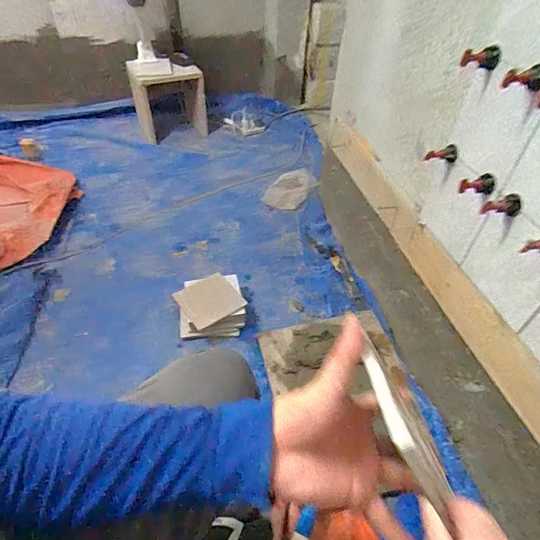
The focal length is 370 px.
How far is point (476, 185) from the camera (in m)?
0.55
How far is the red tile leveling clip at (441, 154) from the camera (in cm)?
63.6
